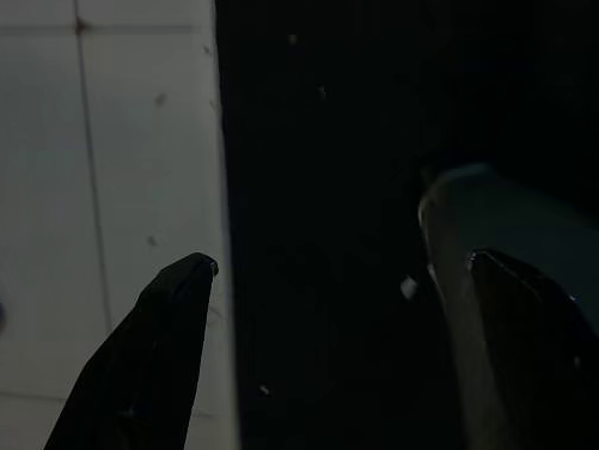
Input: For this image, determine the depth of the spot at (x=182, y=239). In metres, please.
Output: approx. 0.677 m
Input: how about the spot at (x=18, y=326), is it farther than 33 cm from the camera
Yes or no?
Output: yes
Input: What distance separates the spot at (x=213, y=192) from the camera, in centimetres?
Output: approx. 64.2 cm
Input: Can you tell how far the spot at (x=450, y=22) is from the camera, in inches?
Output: approx. 20.7 in
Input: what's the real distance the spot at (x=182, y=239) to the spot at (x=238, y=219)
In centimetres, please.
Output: approx. 10.2 cm
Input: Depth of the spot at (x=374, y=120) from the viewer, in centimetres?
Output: approx. 56.2 cm
